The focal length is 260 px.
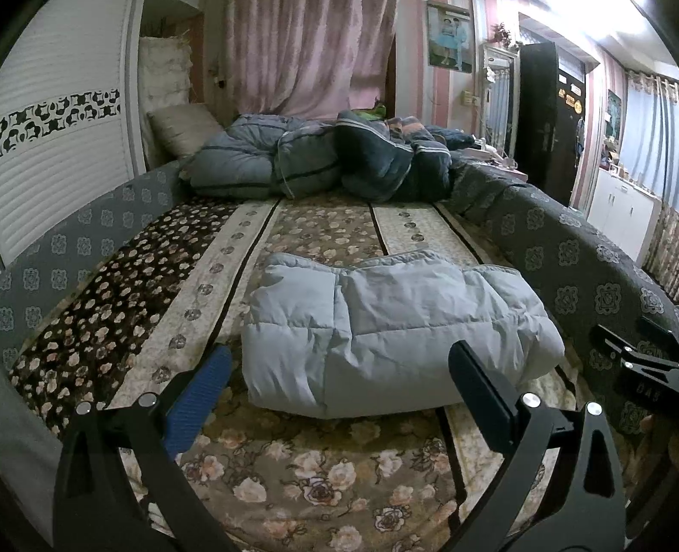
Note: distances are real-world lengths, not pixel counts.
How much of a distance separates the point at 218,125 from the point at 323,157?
119.2cm

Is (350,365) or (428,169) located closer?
(350,365)

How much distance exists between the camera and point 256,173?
1172 millimetres

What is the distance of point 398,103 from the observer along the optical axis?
177.3 centimetres

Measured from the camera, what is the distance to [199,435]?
0.306m

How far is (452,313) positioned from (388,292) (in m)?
0.104

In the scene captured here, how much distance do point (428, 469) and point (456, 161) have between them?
127.1 cm

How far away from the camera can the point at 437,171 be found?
108.7 cm

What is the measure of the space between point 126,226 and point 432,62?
2396mm

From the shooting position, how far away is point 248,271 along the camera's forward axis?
2.406 feet

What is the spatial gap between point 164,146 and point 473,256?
192.3 cm

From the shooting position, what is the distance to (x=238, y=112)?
1.753 m

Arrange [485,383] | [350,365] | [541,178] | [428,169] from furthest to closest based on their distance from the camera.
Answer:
[541,178], [428,169], [350,365], [485,383]

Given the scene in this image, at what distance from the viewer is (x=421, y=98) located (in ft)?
5.742

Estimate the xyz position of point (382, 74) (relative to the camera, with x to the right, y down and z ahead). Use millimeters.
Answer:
(361, -1659, 1698)

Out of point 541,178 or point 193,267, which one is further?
point 541,178

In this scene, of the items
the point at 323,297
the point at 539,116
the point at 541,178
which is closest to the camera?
the point at 323,297

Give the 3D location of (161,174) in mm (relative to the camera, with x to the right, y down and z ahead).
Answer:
(-951, -541, 1106)

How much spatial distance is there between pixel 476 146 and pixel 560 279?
1.390 meters

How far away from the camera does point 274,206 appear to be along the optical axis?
1.143 metres

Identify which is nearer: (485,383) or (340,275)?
(485,383)

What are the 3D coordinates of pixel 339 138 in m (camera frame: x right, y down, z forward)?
(0.001, -0.634, 1.105)

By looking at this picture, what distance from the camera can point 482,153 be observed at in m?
1.443
